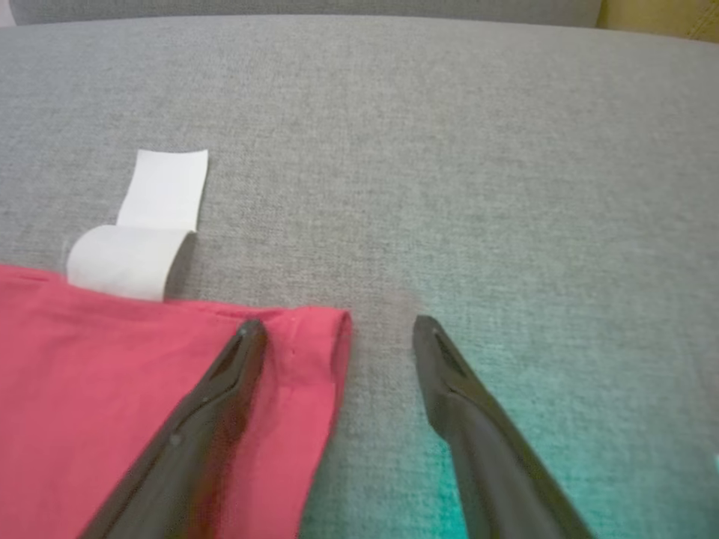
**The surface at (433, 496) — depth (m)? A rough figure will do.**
Depth: 0.09 m.

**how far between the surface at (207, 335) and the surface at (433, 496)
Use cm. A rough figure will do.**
About 7 cm.

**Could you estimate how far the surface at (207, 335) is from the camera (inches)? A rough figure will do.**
Close to 4 in.

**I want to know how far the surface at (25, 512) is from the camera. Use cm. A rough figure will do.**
Estimated at 7 cm.

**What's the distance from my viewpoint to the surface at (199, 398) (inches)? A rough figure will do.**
About 3 in.

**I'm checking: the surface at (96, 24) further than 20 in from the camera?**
No.

